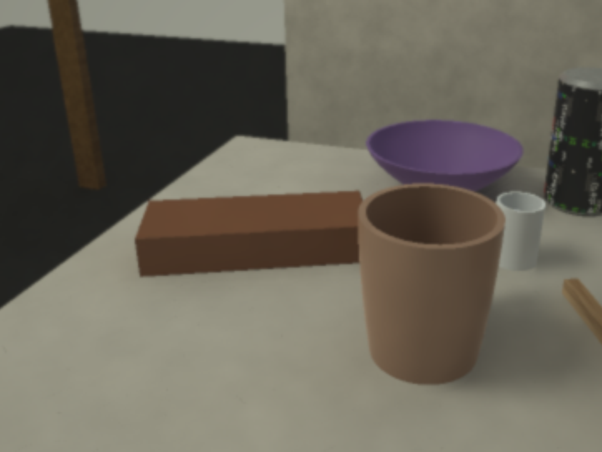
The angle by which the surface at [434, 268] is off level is 88 deg.
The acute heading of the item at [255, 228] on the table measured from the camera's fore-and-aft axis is 88 deg.
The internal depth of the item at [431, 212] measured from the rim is 9.2 centimeters.
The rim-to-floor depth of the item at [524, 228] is 4.4 centimeters.
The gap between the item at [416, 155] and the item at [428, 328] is 11.6 centimeters.
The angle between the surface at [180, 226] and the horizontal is 1 deg.
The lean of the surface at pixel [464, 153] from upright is 49 deg.
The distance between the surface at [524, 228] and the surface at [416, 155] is 20.8 centimeters.
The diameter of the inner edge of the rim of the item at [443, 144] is 14.2 centimeters.
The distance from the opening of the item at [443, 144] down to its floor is 4.4 centimeters.
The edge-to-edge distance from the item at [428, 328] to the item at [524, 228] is 4.9 centimeters.
